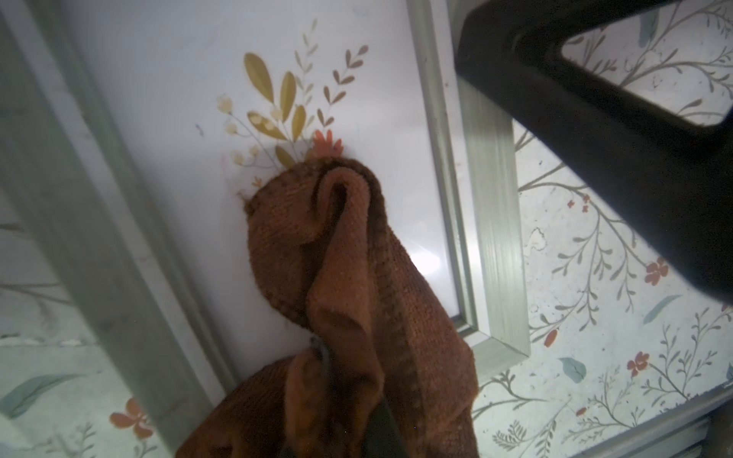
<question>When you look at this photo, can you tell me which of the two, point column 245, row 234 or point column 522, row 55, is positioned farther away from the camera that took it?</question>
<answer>point column 245, row 234</answer>
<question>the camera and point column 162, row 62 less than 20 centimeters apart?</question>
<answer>Yes</answer>
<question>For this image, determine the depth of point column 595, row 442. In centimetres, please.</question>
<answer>18</answer>
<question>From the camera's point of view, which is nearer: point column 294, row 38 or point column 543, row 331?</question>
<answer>point column 294, row 38</answer>
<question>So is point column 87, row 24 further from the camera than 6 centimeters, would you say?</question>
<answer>Yes</answer>
